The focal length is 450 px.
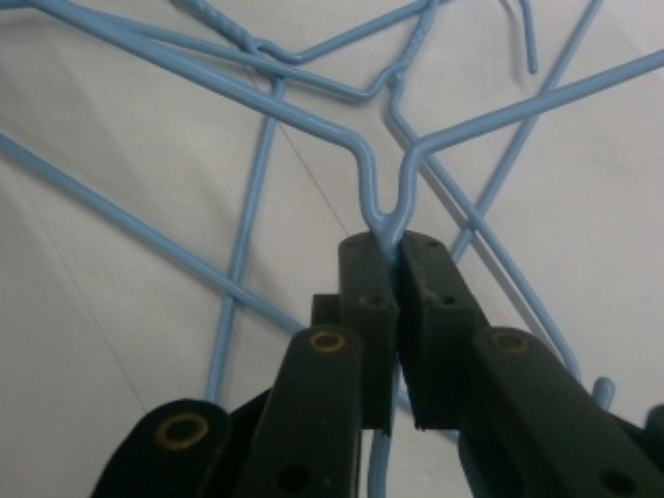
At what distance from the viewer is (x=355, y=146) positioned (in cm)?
10.3

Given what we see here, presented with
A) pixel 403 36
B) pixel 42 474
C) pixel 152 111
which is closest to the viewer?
pixel 42 474

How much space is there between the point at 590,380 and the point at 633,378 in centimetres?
2.2

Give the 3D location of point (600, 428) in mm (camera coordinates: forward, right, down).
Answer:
(51, 31, 21)

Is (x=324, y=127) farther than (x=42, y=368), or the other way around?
(x=42, y=368)

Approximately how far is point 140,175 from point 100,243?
28 millimetres

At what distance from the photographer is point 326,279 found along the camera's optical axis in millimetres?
172

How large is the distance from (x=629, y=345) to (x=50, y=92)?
0.835 ft

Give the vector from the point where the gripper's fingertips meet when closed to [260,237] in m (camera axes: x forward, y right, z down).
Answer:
(0.058, -0.039, -0.011)

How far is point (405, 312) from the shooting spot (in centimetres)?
8.7

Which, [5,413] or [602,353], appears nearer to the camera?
[5,413]

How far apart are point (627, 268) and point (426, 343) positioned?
176 mm

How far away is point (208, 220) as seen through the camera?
6.61 inches

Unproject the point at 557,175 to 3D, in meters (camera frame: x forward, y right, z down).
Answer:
(0.204, 0.104, -0.034)

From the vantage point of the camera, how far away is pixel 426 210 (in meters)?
0.187

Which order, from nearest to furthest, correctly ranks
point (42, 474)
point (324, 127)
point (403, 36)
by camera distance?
point (324, 127)
point (42, 474)
point (403, 36)

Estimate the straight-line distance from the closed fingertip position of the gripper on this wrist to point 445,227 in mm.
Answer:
84

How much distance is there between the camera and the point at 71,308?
5.99 inches

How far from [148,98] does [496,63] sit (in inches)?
6.15

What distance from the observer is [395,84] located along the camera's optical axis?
19.5 cm

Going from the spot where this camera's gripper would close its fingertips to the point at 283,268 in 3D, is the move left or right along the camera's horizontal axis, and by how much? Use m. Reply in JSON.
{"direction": "left", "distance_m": 0.030}

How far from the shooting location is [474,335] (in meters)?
0.071

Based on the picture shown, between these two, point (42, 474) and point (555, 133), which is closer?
point (42, 474)

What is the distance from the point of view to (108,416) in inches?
5.80

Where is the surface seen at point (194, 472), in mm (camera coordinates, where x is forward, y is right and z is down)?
(49, -15, 24)

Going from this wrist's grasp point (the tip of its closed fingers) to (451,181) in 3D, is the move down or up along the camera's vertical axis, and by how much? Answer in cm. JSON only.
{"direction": "up", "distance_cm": 3.5}

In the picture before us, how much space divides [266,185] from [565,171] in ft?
0.452
